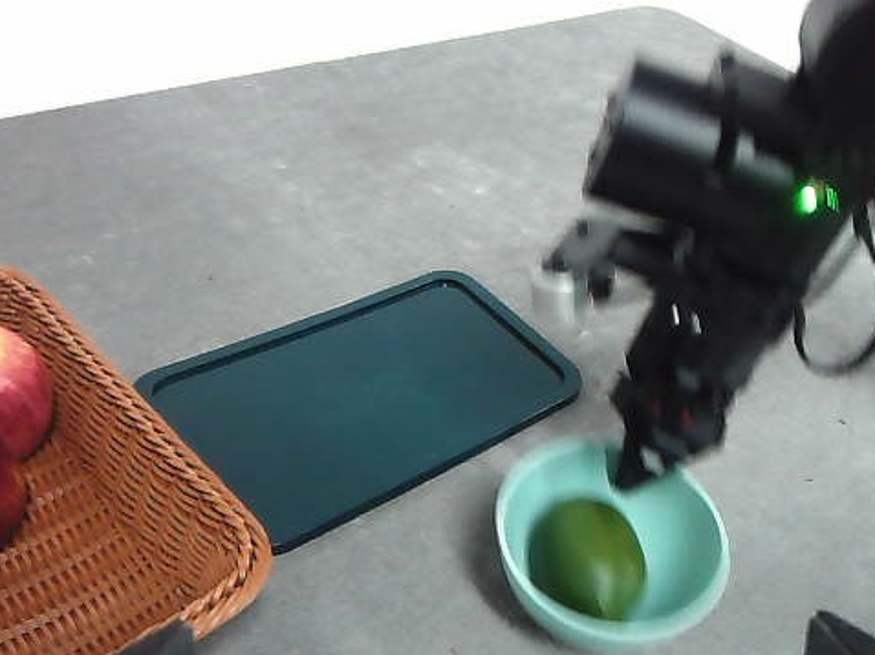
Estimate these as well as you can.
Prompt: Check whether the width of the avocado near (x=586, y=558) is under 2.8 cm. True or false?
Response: False

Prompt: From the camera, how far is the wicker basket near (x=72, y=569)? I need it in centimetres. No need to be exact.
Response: Approx. 42 cm

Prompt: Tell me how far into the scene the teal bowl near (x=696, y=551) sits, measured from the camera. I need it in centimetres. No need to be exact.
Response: Approx. 45 cm

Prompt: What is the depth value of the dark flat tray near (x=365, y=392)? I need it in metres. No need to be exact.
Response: Approx. 0.55 m

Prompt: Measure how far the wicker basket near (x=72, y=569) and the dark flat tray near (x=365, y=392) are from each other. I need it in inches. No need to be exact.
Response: Approx. 8 in

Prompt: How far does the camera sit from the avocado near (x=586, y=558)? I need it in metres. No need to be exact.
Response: Approx. 0.43 m

